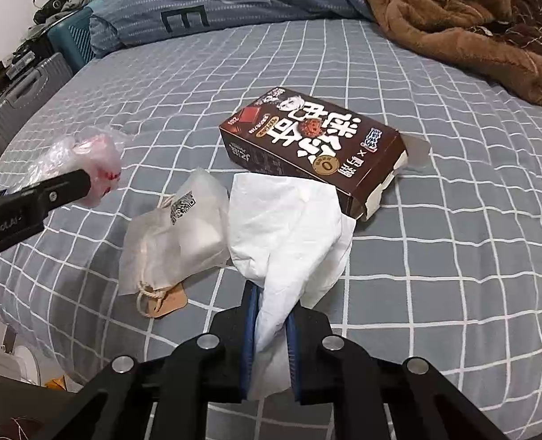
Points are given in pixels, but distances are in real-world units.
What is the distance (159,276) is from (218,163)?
0.148m

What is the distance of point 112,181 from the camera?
173mm

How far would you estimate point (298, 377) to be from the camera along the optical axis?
2.62 inches

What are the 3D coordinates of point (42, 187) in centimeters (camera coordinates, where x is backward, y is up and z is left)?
(-11.2, 1.8, 12.6)

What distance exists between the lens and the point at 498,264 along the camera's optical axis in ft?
0.592

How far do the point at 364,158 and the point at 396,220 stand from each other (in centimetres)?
6.3

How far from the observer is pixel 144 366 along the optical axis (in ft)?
0.224

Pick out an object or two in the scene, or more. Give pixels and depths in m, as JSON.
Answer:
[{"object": "tissue", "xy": [284, 235], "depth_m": 0.112}]

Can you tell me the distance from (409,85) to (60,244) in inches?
21.42

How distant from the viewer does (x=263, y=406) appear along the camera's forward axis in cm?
15.7

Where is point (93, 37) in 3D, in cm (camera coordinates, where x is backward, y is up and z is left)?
(-71.7, 70.6, 68.6)

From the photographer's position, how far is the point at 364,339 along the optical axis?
0.554 feet

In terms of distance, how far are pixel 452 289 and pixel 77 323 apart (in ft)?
1.104

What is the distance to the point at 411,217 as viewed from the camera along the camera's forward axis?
0.733 ft

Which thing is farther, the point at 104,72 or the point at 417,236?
the point at 104,72

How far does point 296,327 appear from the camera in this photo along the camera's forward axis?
0.287 feet

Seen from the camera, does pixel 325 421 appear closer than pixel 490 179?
Yes

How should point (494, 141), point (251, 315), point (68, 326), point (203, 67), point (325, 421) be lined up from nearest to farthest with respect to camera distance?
1. point (251, 315)
2. point (325, 421)
3. point (68, 326)
4. point (494, 141)
5. point (203, 67)
